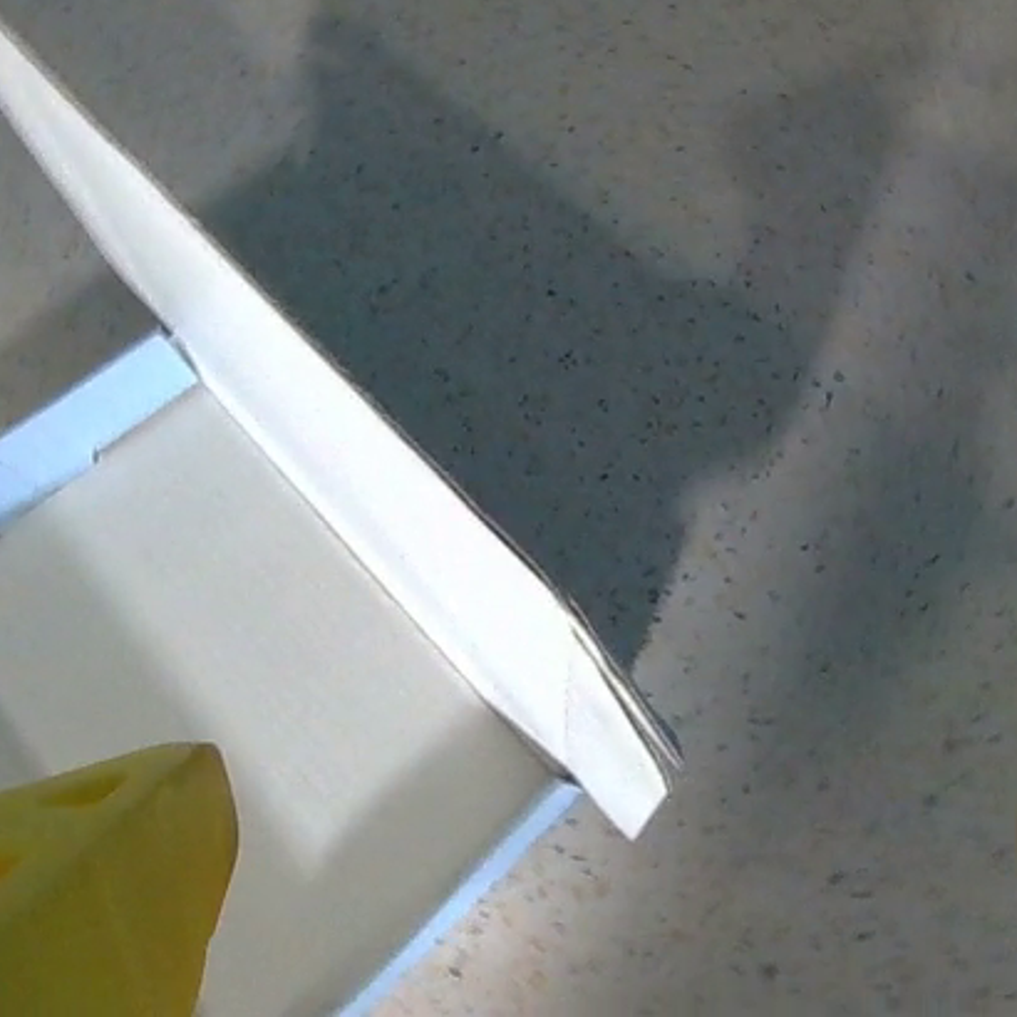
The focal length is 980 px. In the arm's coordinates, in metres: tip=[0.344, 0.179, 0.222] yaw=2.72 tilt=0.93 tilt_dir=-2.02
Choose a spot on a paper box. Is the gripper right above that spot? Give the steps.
Paper box: pixel (207, 551)
Spot straight below the gripper: (596, 880)
Gap right in the picture ≈ -0.129 m
Gap up in the picture ≈ 0.100 m
Picture right, in the arm's axes = (cos(yaw), sin(yaw)) = (cos(2.72), sin(2.72)) = (-0.912, 0.409)
Picture up, in the arm's axes = (-sin(yaw), cos(yaw)) = (-0.409, -0.912)
Move = gap right * picture right + gap up * picture up = -0.129 * (-0.912, 0.409) + 0.100 * (-0.409, -0.912) = (0.077, -0.144) m
New position = tip + move = (0.344, 0.179) + (0.077, -0.144) = (0.421, 0.035) m
Length of the move = sqrt(0.077^2 + (-0.144)^2) = 0.163 m
Lined up (within 0.02 m)? 0.163 >= 0.02, so no
